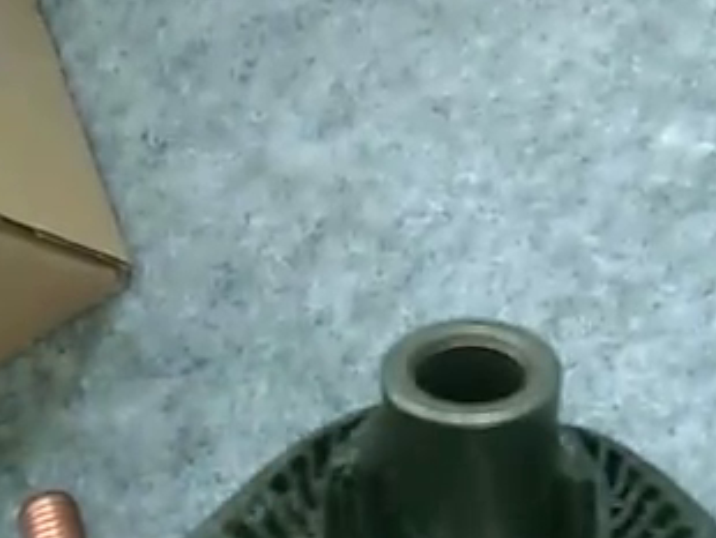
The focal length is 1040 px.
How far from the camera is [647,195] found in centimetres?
15.8

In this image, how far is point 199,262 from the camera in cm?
19.7

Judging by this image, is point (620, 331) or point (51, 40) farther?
point (51, 40)

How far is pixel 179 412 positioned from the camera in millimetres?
192

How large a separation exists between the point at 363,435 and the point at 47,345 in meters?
0.110

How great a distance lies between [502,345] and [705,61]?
0.076m

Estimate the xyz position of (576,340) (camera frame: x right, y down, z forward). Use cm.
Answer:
(3.4, 1.1, 15.9)

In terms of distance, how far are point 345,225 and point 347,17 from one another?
0.040 meters

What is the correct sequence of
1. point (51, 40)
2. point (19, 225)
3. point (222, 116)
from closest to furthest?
1. point (19, 225)
2. point (222, 116)
3. point (51, 40)

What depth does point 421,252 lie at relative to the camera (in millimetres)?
175

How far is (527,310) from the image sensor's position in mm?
164

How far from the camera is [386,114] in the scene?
0.185 m

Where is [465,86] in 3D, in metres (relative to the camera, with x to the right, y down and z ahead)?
(0.018, -0.031, 0.178)

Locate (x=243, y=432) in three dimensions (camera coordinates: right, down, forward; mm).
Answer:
(-19, 28, 184)

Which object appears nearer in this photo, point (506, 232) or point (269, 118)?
point (506, 232)

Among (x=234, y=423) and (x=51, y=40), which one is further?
(x=51, y=40)

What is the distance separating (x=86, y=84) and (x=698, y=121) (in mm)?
125

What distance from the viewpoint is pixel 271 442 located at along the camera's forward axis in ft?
0.594

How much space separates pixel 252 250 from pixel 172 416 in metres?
0.032

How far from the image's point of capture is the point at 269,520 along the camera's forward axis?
10.4 cm

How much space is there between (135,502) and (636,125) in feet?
0.354

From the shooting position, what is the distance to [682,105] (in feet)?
0.521

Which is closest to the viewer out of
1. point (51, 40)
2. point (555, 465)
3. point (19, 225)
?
point (555, 465)
